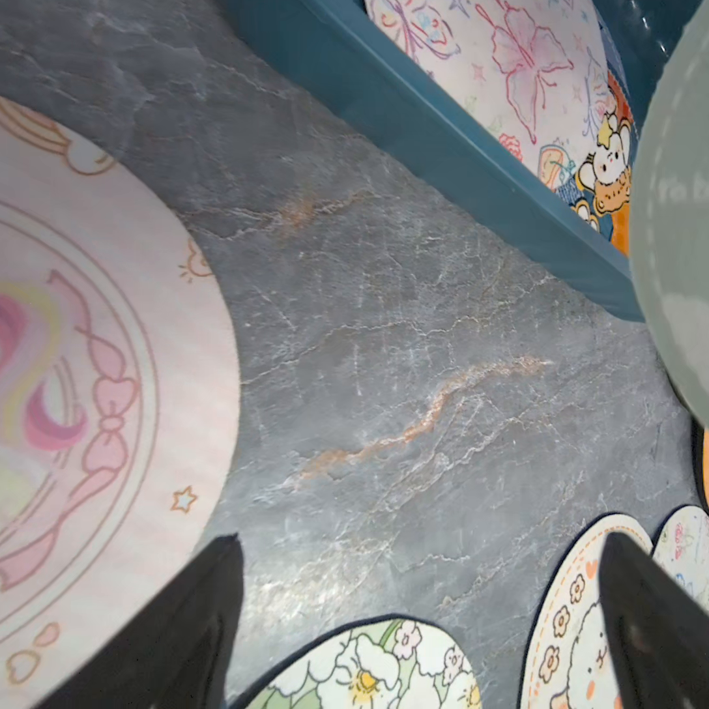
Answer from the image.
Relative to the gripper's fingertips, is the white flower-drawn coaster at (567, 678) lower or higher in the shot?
lower
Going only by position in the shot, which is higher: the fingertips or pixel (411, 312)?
pixel (411, 312)
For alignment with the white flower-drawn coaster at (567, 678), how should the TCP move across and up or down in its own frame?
106 millimetres to the right, then 246 millimetres down
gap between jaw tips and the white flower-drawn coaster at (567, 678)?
approximately 284 millimetres
